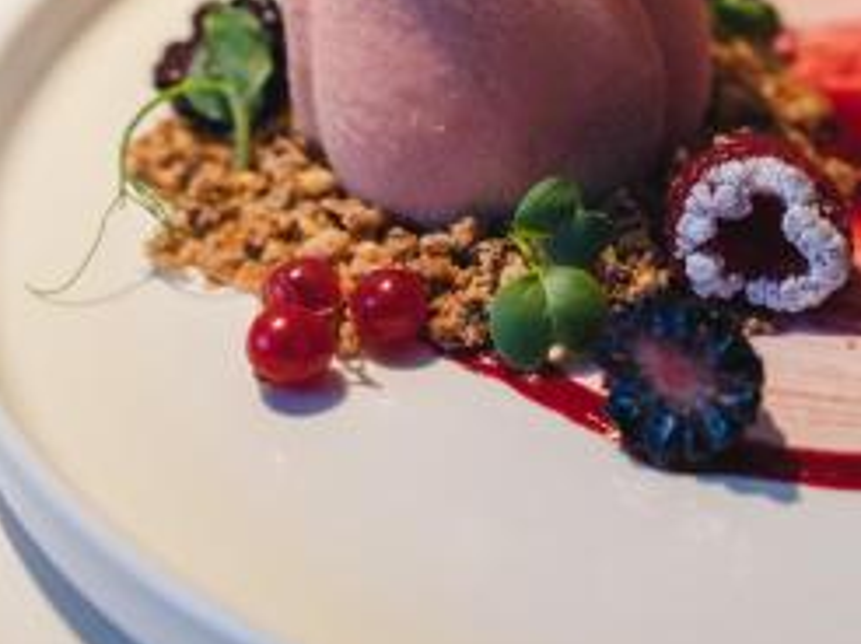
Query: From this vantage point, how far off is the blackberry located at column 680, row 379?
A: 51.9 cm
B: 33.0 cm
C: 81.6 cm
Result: B
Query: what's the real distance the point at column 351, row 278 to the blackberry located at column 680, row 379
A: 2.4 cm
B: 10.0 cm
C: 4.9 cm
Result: C
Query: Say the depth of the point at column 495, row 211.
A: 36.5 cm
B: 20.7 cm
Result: A
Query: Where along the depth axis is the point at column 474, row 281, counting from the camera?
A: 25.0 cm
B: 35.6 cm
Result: B
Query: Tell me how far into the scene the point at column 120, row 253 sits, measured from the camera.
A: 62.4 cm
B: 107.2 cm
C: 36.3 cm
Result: C
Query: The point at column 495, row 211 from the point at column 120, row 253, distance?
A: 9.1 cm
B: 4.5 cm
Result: B
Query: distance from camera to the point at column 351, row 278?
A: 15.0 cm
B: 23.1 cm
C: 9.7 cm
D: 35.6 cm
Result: D
